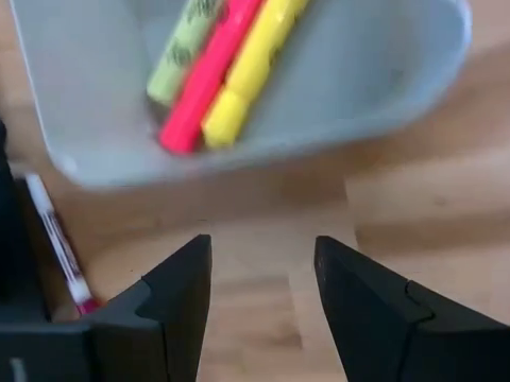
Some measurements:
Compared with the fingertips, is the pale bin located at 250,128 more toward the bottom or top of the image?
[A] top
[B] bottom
A
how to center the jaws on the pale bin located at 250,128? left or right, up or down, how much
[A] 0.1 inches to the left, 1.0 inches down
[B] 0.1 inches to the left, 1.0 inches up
B
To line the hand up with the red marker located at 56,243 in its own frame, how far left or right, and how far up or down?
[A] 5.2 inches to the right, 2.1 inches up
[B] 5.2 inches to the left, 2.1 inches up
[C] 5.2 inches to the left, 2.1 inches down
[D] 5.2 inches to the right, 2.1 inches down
C
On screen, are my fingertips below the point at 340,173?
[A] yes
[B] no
A
